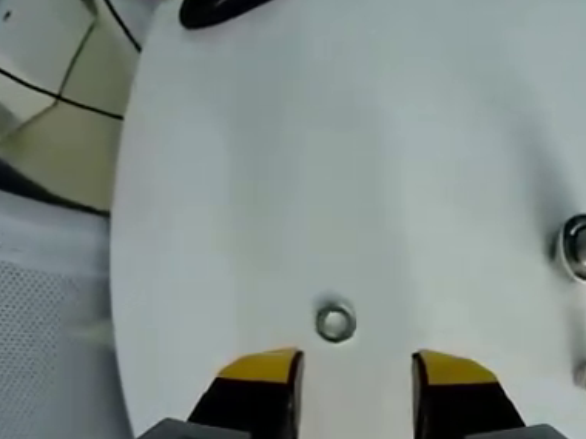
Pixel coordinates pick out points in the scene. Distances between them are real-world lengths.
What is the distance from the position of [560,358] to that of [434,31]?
0.220 metres

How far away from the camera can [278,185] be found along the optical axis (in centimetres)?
17.5

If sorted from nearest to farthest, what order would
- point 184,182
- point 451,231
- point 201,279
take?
point 451,231 → point 201,279 → point 184,182

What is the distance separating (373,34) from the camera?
19.4cm

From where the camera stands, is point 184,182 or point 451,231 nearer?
point 451,231

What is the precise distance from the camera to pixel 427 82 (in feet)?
0.571

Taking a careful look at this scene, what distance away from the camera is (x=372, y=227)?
15.6 centimetres

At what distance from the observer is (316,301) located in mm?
152

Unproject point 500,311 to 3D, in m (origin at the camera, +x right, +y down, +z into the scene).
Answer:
(0.096, 0.045, 0.128)

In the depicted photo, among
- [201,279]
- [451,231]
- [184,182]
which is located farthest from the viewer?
[184,182]

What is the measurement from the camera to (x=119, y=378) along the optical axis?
16.9 centimetres

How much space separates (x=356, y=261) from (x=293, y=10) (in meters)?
0.198

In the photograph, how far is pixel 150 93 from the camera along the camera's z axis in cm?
22.7

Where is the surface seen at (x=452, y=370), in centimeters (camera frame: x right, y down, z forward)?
(4.5, 4.5, 8.0)

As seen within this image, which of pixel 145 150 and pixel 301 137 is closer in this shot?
pixel 301 137

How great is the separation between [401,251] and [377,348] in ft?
0.156

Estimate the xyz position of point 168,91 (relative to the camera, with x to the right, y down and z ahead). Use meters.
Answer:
(-0.096, -0.094, 0.221)

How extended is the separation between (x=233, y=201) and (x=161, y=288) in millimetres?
66

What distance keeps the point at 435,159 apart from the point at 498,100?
0.063 meters

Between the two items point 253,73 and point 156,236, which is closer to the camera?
point 156,236

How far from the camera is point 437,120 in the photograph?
165 mm

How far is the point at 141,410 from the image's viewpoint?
0.156m

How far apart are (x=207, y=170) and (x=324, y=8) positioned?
0.498ft
